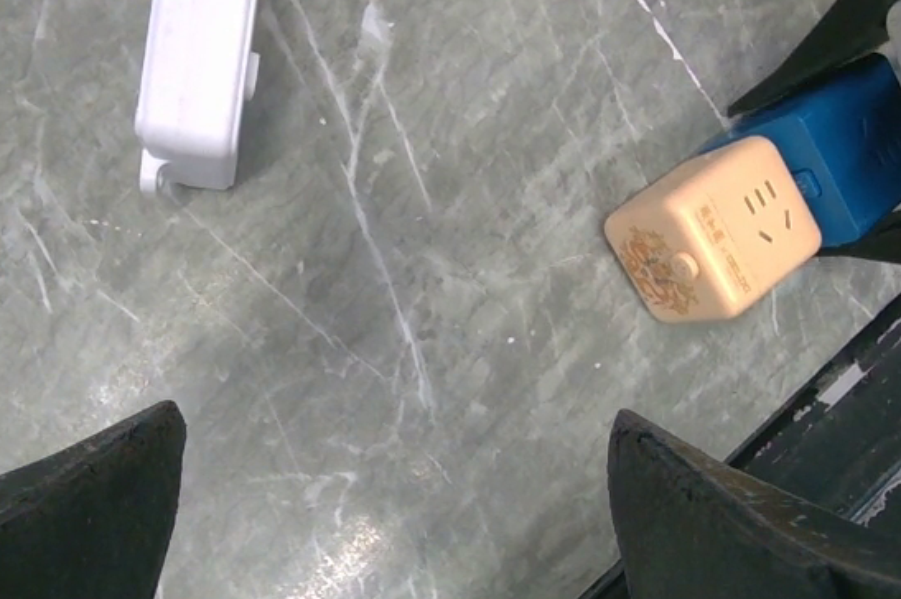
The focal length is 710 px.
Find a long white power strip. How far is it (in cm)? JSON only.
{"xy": [201, 61], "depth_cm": 21.5}
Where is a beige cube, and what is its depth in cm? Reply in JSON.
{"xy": [710, 236], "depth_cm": 27.5}
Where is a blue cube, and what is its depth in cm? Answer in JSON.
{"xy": [845, 135], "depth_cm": 28.1}
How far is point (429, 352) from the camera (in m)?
0.316
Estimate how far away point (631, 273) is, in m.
0.327
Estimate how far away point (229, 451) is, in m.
0.299
